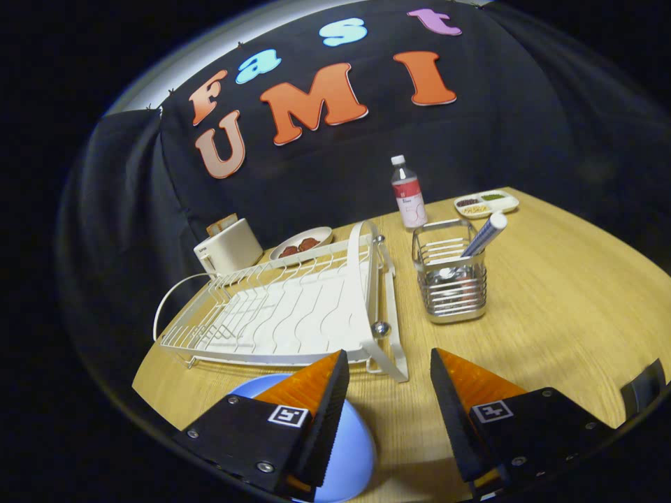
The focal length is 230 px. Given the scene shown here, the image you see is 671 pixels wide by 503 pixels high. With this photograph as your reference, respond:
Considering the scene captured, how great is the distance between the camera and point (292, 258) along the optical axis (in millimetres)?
418

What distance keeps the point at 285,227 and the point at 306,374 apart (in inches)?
31.30

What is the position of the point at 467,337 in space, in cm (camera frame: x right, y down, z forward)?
(13.0, 10.1, 18.9)

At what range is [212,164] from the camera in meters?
0.80

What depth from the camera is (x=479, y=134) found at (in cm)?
52.2

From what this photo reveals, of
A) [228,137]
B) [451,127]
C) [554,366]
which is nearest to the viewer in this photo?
[554,366]

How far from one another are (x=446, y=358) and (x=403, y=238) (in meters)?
0.39

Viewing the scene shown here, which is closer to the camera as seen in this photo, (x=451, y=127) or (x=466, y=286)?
(x=466, y=286)

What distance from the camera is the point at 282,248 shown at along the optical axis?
0.69 meters

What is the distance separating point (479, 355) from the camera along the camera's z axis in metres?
0.16

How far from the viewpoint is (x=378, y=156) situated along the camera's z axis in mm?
651

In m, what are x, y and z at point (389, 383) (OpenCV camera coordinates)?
(0.046, 0.148, 0.184)

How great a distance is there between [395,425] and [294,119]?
2.868 feet

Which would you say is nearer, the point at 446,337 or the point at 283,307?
the point at 446,337

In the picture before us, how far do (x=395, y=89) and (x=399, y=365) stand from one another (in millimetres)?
792

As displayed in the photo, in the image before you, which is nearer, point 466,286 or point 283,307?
point 466,286

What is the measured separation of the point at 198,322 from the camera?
19.58 inches

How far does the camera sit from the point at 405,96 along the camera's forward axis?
1.729ft

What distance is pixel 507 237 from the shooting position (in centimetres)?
31.1

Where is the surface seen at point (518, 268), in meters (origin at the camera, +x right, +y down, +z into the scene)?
(0.242, 0.025, 0.235)

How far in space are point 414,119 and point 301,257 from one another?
0.57 meters

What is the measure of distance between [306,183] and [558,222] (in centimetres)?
73.4

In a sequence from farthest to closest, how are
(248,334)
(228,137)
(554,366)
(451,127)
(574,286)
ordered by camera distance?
(228,137), (451,127), (248,334), (574,286), (554,366)
